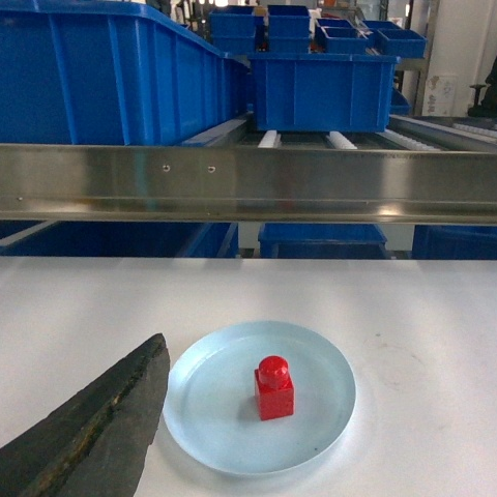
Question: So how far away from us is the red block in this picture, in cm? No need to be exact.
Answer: About 36 centimeters

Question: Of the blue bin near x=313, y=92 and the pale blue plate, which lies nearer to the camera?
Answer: The pale blue plate

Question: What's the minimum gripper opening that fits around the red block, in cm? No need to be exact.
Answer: About 3 centimeters

